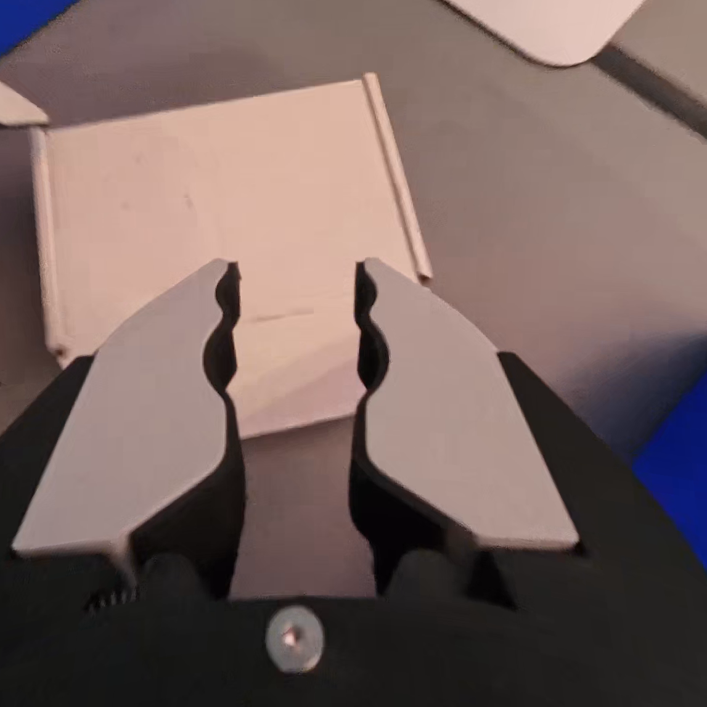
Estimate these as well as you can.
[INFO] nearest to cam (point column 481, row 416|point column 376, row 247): point column 481, row 416
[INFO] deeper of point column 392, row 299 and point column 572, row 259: point column 572, row 259
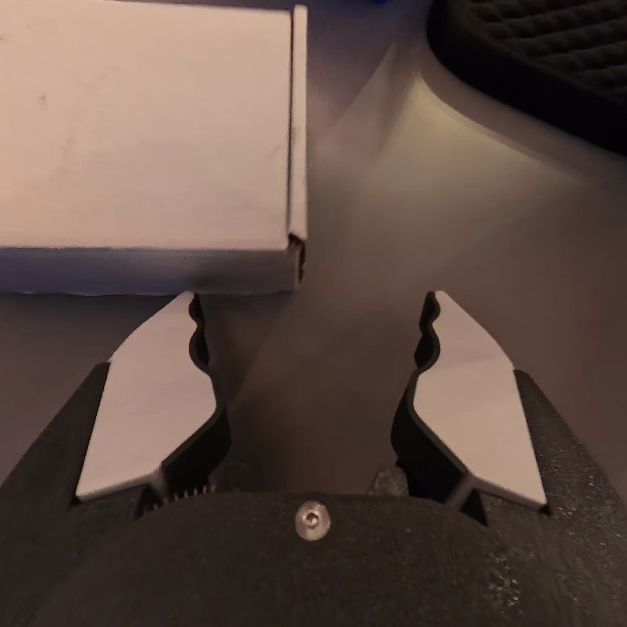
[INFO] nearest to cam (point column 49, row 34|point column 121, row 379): point column 121, row 379
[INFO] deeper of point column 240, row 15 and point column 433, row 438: point column 240, row 15
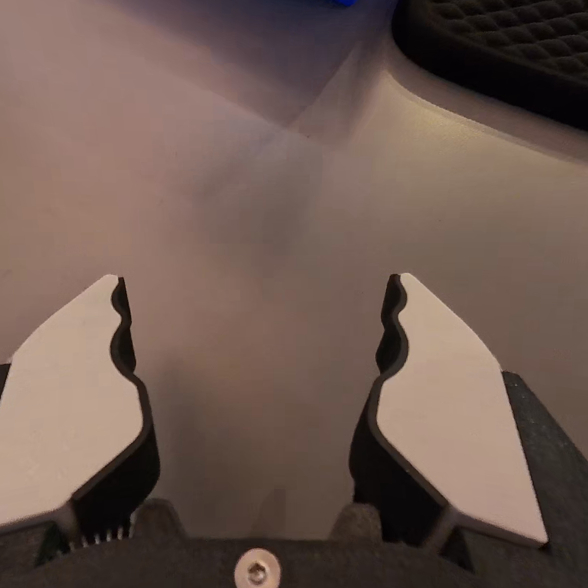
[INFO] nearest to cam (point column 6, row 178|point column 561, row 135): point column 6, row 178
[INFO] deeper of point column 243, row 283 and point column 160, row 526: point column 243, row 283
